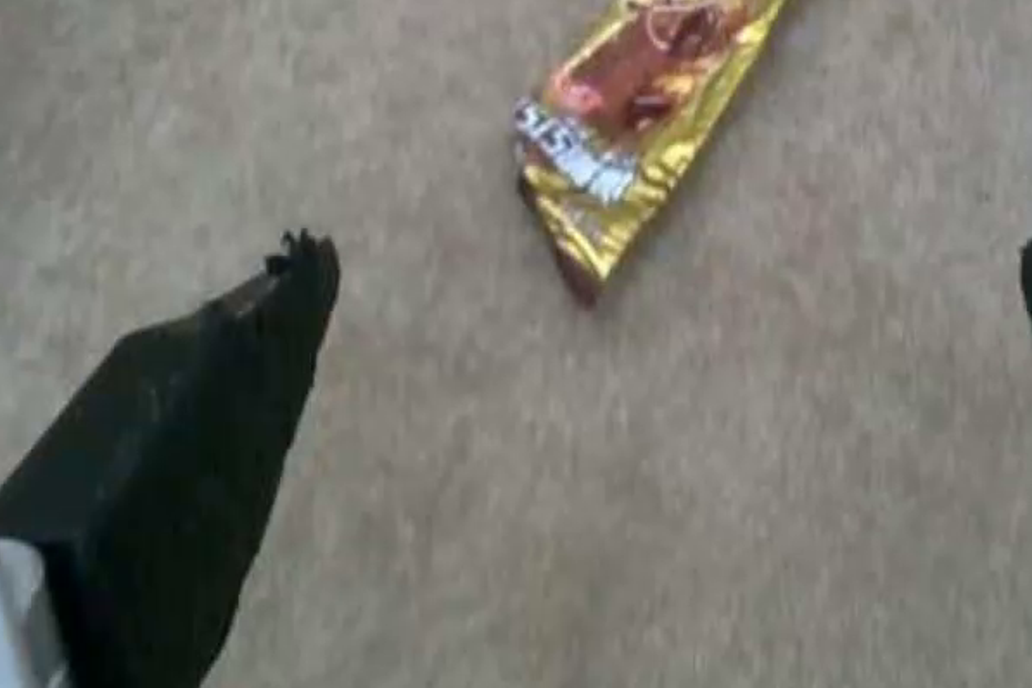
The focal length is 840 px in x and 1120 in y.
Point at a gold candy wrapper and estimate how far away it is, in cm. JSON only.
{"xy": [609, 133], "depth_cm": 34.4}
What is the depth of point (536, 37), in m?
0.382
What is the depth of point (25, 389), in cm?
30.3
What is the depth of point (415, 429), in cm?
30.2
